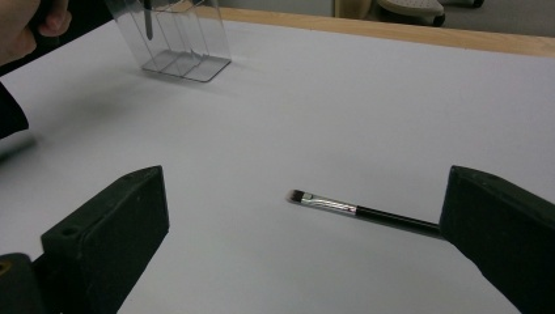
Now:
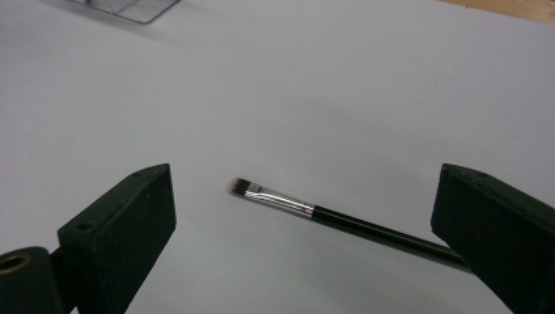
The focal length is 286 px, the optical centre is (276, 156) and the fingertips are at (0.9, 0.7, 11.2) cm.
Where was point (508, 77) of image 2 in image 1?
[510, 104]
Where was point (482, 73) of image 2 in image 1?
[487, 103]
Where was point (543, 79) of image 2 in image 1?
[542, 102]
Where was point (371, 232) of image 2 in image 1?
[405, 223]
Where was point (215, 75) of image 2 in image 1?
[265, 115]
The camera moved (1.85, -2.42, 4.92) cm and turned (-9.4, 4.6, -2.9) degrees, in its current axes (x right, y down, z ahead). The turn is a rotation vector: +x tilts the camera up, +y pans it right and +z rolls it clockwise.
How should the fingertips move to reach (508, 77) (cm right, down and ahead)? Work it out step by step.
Same point in image 1: (510, 104)
Lens distortion: small
Corrected for the turn = (510, 104) rotated by (9.4, -4.6, 2.9) degrees = (485, 70)
Parallax in x = 485 − 508 = -23 px
Pixels from centre = 485 − 276 = 209 px
Depth = (focal length × move right − pixels from centre × move ahead) / parallax = (286 × 1.85 − 209 × 4.92) / (-23) = (529.1 − 1028.28) / (-23) = -499.18 / (-23) = 21.7 cm
Right of the camera ≈ 17.8 cm
Down from the camera ≈ -6.1 cm
Offset = (right, down, depth) − fingertips = (17.8, -6.1, 21.7) − (0.9, 0.7, 11.2) = (16.9, -6.8, 10.5) cm
Between the fingers? no
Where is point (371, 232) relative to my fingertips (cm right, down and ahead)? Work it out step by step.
Same point in image 1: (405, 223)
Lens distortion: small
Corrected for the turn = (405, 223) rotated by (9.4, -4.6, 2.9) degrees = (373, 179)
Parallax in y = 179 − 232 = -53 px
Pixels from centre = 179 − 156 = 23 px
Depth = (focal length × move down − pixels from centre × move ahead) / parallax = (286 × (-2.42) − 23 × 4.92) / (-53) = (-692.12 − 113.16) / (-53) = -805.28 / (-53) = 15.2 cm
Right of the camera = (x − centre x) × depth / focal length = (371 − 276) × 15.2 / 286 = 5.0 cm
Down from the camera = (y − centre y) × depth / focal length = (232 − 156) × 15.2 / 286 = 4.0 cm
Offset = (right, down, depth) − fingertips = (5.0, 4.0, 15.2) − (0.9, 0.7, 11.2) = (4.1, 3.3, 4.0) cm
Between the fingers? no
